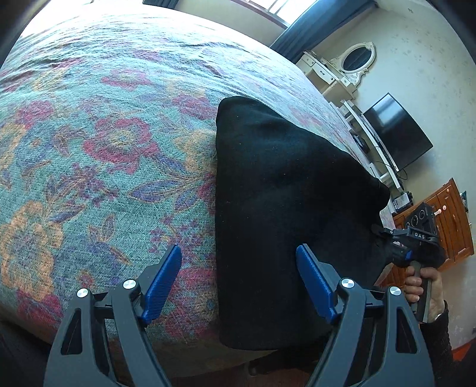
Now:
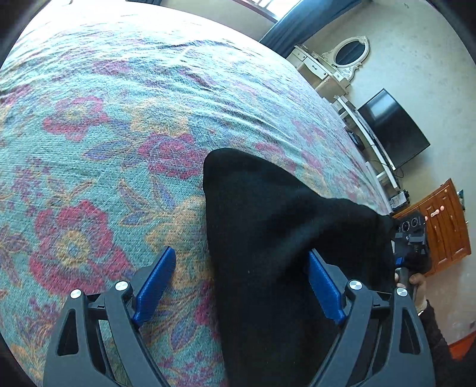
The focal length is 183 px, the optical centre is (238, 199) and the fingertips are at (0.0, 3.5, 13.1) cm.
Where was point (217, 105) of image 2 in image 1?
[226, 87]
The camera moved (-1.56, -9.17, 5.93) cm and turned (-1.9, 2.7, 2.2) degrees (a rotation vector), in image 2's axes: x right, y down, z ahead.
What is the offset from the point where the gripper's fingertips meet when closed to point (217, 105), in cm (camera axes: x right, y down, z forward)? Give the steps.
In image 1: (226, 87)
Lens distortion: too large to triangulate
Depth by eye ≈ 23.9 cm
Right of the camera ≈ -3.0 cm
Down from the camera ≈ -13.6 cm
Offset = (right, down, depth) − fingertips = (-3.0, -13.6, 23.9) − (0.0, 3.5, 13.1) = (-3.0, -17.1, 10.8) cm
Between the fingers? no
